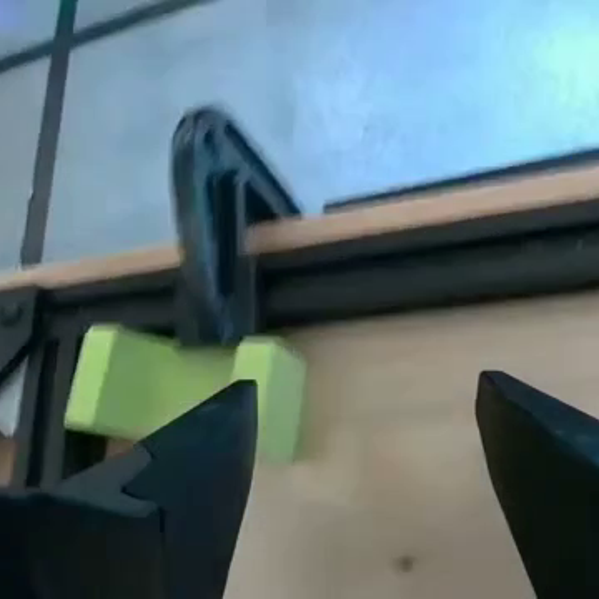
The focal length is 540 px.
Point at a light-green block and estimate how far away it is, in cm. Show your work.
Location: (143, 376)
Edges: (77, 370), (302, 404)
Size in the image = sqrt((302 - 77)^2 + (404 - 370)^2) = 228 px
Actual size ≈ 6.8 cm
Distance from the camera = focal length * actual size / size in the image = 540 * 6.8 / 228 = 16.1 cm
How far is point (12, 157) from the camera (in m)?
1.605
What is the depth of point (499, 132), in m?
1.090
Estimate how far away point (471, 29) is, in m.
1.190
